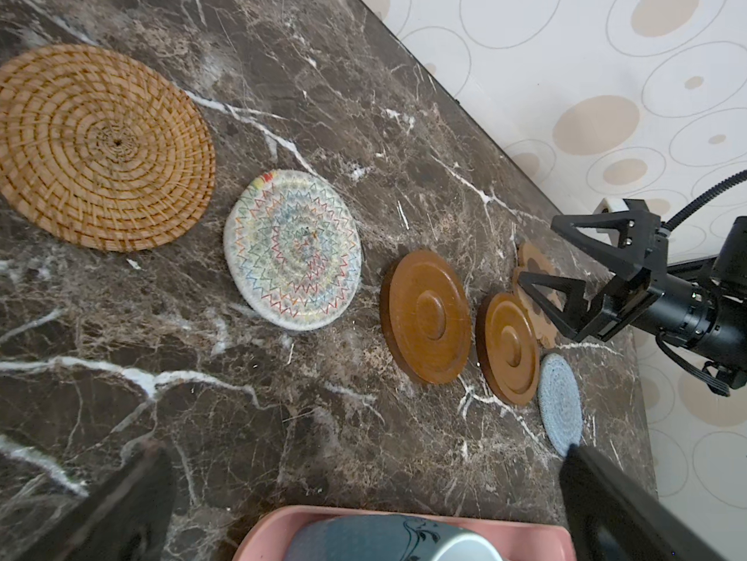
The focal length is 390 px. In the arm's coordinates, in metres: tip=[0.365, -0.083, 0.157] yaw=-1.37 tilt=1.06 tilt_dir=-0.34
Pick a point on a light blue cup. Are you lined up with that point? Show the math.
Light blue cup: pixel (356, 555)
Going straight down, the gripper lands at: (162, 445)
Offset right in the image ~ 0.068 m
Offset up in the image ~ -0.042 m
Image right, in the arm's axes = (cos(yaw), sin(yaw)) = (cos(-1.37), sin(-1.37)) = (0.199, -0.980)
Image up, in the arm's axes = (-sin(yaw), cos(yaw)) = (0.980, 0.199)
Move = offset right * image right + offset up * image up = 0.068 * (0.199, -0.980) + (-0.042) * (0.980, 0.199) = (-0.028, -0.075) m
Goal = tip + move = (0.365, -0.083) + (-0.028, -0.075) = (0.337, -0.158) m
Length of the move = sqrt((-0.028)**2 + (-0.075)**2) = 0.080 m
Lined up (within 0.02 m)? 0.080 >= 0.02, so no
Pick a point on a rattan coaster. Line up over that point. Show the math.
Rattan coaster: pixel (94, 147)
Going straight down, the gripper lands at: (162, 445)
Offset right in the image ~ -0.058 m
Offset up in the image ~ 0.132 m
Image right, in the arm's axes = (cos(yaw), sin(yaw)) = (cos(-1.37), sin(-1.37)) = (0.199, -0.980)
Image up, in the arm's axes = (-sin(yaw), cos(yaw)) = (0.980, 0.199)
Move = offset right * image right + offset up * image up = -0.058 * (0.199, -0.980) + 0.132 * (0.980, 0.199) = (0.118, 0.083) m
Goal = tip + move = (0.365, -0.083) + (0.118, 0.083) = (0.483, 0.000) m
Length of the move = sqrt(0.118**2 + 0.083**2) = 0.144 m
Lined up to begin with (within 0.02 m)? 0.144 >= 0.02, so no
